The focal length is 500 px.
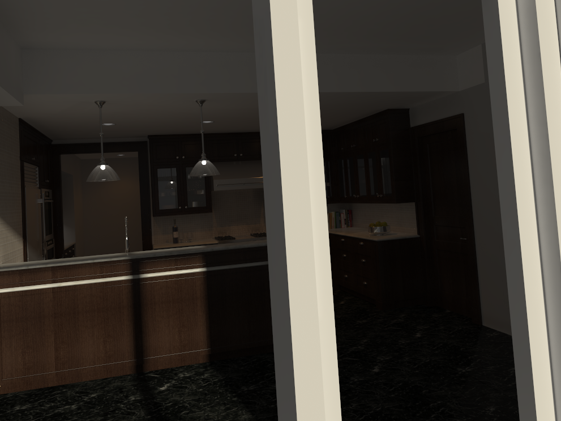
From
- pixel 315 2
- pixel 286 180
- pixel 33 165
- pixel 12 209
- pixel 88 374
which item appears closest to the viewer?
pixel 286 180

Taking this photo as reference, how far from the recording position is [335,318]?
6273 mm

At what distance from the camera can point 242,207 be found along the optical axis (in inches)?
328

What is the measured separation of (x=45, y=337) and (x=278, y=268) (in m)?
4.08

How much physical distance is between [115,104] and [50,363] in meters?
2.49

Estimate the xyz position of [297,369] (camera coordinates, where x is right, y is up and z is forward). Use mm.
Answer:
(36, -335, 1096)

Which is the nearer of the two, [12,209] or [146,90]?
[146,90]

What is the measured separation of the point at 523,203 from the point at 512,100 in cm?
28

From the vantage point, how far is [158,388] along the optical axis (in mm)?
4397

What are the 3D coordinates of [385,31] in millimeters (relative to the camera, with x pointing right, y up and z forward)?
(965, 1643, 4465)

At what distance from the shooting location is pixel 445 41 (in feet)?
16.1

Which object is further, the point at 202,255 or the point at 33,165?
the point at 33,165

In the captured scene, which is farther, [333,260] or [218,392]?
[333,260]

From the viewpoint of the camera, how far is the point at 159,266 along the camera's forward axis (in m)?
4.78

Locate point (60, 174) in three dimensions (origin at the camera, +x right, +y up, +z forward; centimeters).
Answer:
(-336, 55, 764)

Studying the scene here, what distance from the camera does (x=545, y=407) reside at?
1.37 metres

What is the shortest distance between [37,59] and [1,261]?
1.87 metres

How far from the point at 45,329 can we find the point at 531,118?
173 inches

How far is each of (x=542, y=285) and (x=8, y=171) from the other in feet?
16.5

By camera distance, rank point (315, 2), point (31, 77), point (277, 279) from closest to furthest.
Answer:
point (277, 279)
point (315, 2)
point (31, 77)

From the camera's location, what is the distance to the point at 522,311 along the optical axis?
136 centimetres

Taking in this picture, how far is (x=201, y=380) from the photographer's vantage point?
4.51 meters

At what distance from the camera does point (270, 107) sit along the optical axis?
1.12 m
